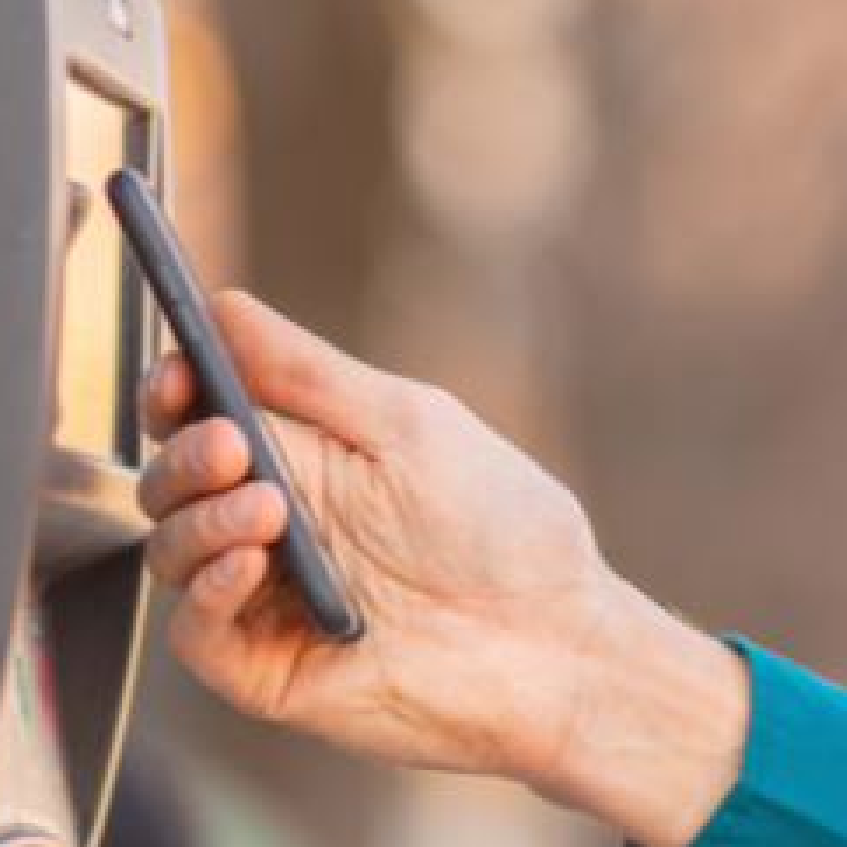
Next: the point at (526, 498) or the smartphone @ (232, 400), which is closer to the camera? the smartphone @ (232, 400)
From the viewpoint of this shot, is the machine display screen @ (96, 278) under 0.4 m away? no
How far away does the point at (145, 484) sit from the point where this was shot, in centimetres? approximately 79.8 cm
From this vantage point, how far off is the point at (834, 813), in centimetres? approximately 90.6 cm
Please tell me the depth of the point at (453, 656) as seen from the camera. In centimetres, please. approximately 91.6 cm
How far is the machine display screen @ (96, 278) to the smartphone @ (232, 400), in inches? approximately 2.4 in
